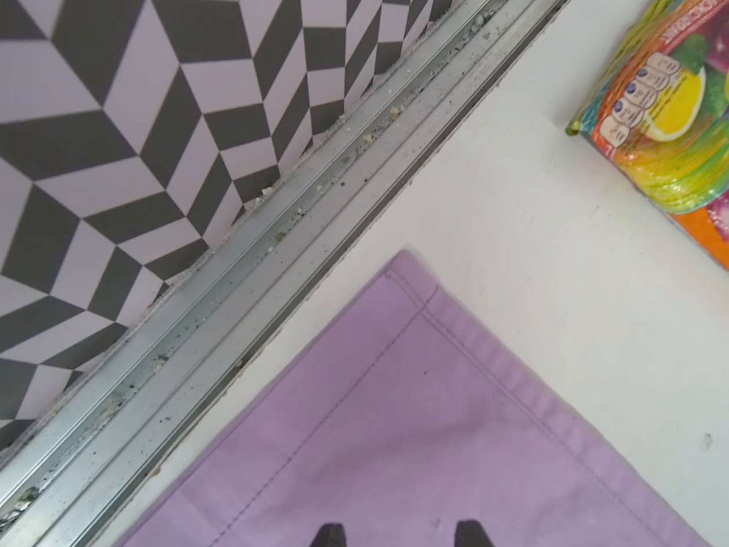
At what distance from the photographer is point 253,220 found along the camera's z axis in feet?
0.654

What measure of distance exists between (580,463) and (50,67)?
0.194 metres

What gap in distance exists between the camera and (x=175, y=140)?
0.446ft

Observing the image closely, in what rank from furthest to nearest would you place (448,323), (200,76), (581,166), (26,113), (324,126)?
(324,126)
(581,166)
(448,323)
(200,76)
(26,113)

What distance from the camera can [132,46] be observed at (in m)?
0.104

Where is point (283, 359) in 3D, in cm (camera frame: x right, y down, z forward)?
(-2.9, 3.0, 14.1)

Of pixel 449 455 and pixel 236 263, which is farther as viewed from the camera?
pixel 236 263

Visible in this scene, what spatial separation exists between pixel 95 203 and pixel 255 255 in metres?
0.078

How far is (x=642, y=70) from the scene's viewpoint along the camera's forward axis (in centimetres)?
16.4

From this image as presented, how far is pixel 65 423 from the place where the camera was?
0.548 ft

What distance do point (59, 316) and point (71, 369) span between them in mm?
38

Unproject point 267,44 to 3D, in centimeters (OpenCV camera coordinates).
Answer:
(-3.3, -7.4, 14.2)

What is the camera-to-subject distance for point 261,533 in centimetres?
12.6

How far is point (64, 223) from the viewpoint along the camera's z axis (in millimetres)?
121

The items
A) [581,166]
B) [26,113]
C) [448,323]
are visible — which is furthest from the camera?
[581,166]

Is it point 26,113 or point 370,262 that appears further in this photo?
point 370,262

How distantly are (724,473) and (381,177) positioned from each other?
189mm

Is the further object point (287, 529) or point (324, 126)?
point (324, 126)

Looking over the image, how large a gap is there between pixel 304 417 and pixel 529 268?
0.105 metres

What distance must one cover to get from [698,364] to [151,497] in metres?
0.214

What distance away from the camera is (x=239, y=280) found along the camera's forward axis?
19.2 cm

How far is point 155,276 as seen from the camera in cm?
17.5

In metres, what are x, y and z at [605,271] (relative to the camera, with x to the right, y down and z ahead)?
(0.102, -0.001, 0.163)
